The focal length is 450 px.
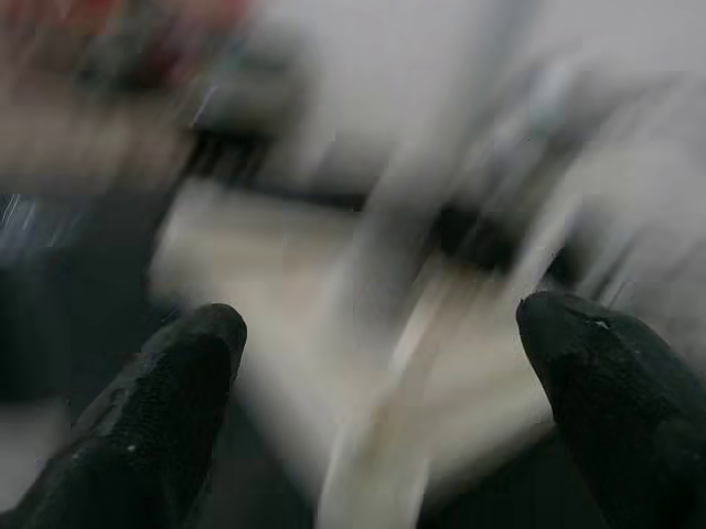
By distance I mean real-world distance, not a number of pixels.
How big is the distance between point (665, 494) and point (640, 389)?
1.3cm

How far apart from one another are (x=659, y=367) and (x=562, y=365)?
17 millimetres

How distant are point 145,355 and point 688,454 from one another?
81mm

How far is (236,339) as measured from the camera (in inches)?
3.82

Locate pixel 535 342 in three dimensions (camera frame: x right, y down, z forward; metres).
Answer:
(0.035, 0.017, 0.091)

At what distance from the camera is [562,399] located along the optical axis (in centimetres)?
8.2

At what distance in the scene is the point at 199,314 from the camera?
9.4 centimetres

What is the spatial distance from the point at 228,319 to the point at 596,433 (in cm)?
7.2

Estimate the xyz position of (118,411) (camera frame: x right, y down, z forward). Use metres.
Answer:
(-0.034, 0.021, 0.063)

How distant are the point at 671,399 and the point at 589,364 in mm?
13

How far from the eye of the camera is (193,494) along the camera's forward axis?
0.072 m

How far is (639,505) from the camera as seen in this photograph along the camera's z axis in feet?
0.204

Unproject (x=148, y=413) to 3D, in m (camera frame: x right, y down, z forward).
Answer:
(-0.030, 0.022, 0.063)

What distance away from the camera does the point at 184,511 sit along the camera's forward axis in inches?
2.68

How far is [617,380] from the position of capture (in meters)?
0.068

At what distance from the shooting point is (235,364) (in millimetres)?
96

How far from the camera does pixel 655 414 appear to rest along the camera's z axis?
2.43 inches
